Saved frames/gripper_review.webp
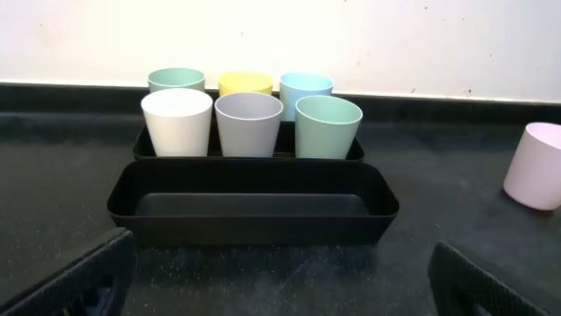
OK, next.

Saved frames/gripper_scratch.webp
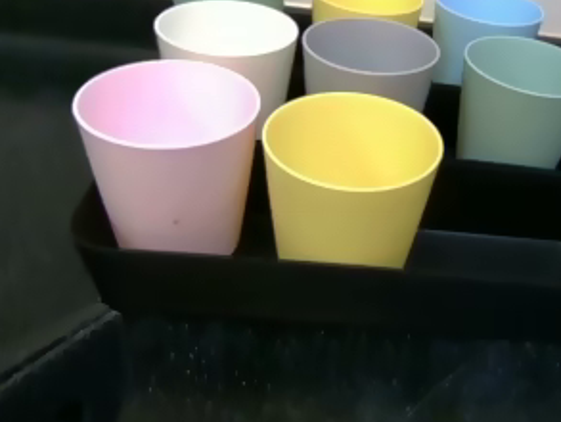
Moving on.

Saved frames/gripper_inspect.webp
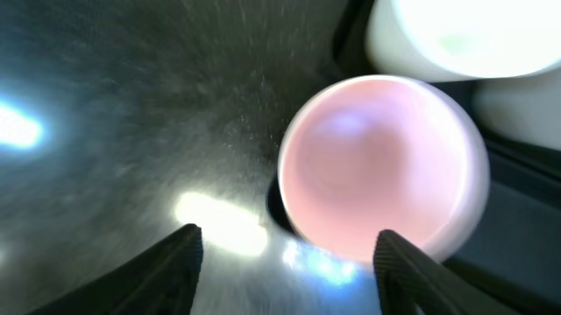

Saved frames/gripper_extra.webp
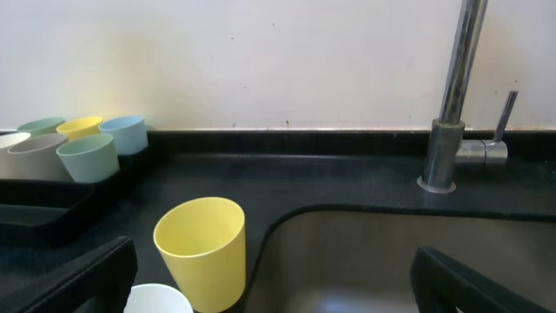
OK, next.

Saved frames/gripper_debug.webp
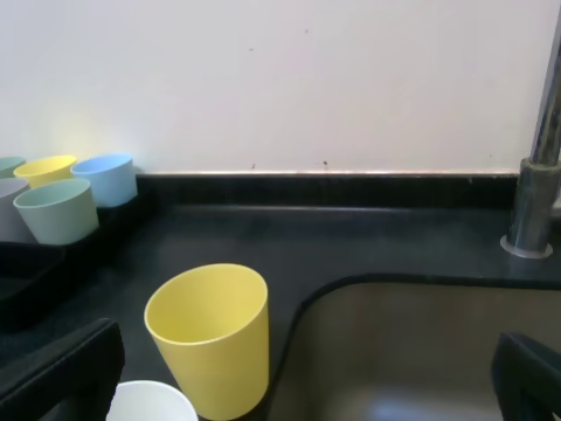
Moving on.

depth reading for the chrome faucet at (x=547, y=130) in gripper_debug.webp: 32.5 cm
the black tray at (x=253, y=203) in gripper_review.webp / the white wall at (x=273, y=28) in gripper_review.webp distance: 27.2 cm
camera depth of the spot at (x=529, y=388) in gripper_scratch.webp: 26.7 cm
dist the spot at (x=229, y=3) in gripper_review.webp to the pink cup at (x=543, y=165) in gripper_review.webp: 44.9 cm
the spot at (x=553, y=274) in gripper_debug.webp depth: 33.5 cm
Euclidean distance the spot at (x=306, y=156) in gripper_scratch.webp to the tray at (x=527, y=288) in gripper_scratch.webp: 12.3 cm
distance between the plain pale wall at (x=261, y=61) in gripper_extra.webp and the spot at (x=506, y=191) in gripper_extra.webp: 40.4 cm
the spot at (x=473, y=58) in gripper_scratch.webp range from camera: 38.1 cm
